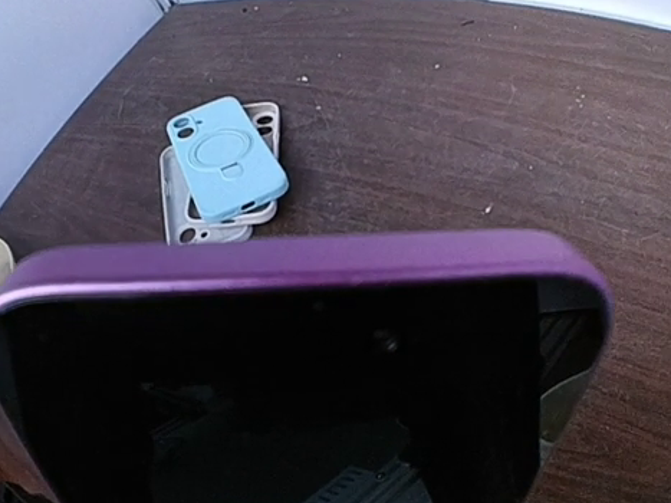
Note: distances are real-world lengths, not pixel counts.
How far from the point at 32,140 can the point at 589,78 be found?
732mm

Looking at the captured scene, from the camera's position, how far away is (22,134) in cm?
61.0

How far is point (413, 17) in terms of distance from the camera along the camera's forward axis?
0.501 meters

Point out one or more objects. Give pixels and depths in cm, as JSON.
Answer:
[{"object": "blue case", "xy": [224, 160], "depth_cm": 39.8}]

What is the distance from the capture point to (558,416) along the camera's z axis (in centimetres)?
5.4

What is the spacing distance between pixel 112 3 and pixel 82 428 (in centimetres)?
84.0

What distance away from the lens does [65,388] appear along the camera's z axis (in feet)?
0.142

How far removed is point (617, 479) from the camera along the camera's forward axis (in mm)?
228

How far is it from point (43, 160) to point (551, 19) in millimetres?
653

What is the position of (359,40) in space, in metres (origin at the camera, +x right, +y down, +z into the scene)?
(0.029, -0.231, 0.502)

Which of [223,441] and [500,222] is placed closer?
[223,441]

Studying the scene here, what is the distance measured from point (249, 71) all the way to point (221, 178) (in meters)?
0.205

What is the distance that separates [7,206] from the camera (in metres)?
0.548

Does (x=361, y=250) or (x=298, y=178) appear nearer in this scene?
(x=361, y=250)

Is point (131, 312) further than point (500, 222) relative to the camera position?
No

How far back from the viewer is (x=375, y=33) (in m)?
0.502

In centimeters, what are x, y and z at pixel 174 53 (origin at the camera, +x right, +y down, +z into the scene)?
(-21.9, -27.6, 61.3)

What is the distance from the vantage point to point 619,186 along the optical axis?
325 mm
